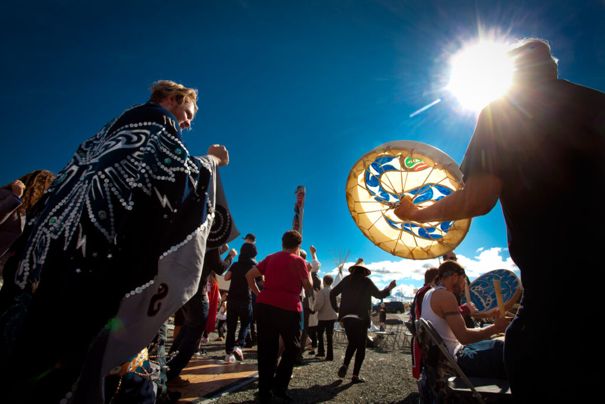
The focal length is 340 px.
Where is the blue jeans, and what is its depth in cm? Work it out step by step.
Position in the image: (189, 334)
Opposite edges: (171, 379), (204, 294)
Size in the image = √((204 - 171)² + (379 - 294)²) = 91 px
True size ≈ 78.9 cm
Distance from the camera = focal length · true size / size in the image = 340 · 78.9 / 91 = 294.8 cm
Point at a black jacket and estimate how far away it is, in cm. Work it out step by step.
Position in the image: (355, 296)
Opposite edges: (329, 302), (387, 289)
Size in the image = √((387 - 329)² + (302 - 289)²) = 59 px
True size ≈ 79.3 cm
Distance from the camera = focal length · true size / size in the image = 340 · 79.3 / 59 = 457.0 cm
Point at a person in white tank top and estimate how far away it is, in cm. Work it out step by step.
Position in the image: (455, 327)
Opposite edges: (438, 269), (494, 378)
Size in the image = √((494 - 438)² + (378 - 269)²) = 123 px
True size ≈ 91.0 cm
Distance from the camera = focal length · true size / size in the image = 340 · 91.0 / 123 = 251.5 cm
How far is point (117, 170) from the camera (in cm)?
141.7
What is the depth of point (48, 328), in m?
1.231
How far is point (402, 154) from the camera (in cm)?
315.8
